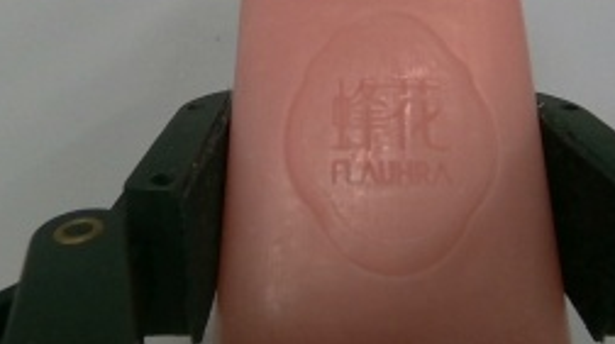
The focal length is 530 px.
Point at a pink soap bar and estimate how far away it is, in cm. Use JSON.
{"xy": [389, 276], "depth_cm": 6.8}
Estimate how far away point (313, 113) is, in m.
0.074
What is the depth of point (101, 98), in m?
0.132
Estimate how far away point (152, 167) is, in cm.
7.0
